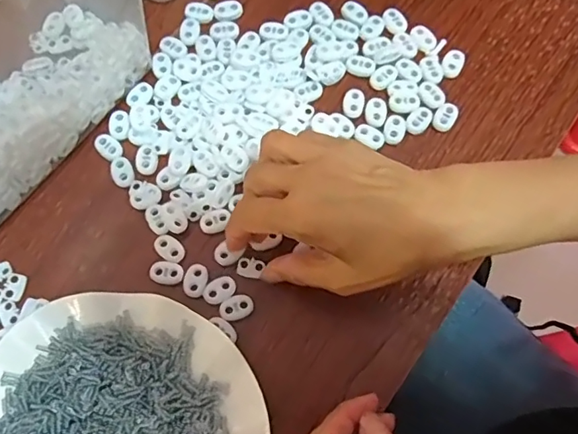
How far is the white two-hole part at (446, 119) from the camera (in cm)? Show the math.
Edge pixels: (452, 103), (438, 131)
True size ≈ 2.3 cm
Apparent size = sqrt((452 - 438)^2 + (131 - 103)^2) = 31 px
Focal length ≈ 510 px
Distance = focal length * true size / apparent size = 510 * 2.3 / 31 = 37.8 cm
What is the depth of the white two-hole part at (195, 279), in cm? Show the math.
Edge pixels: (195, 263), (195, 298)
True size ≈ 2.3 cm
Apparent size = 298 - 263 = 35 px
Distance = focal length * true size / apparent size = 510 * 2.3 / 35 = 33.5 cm
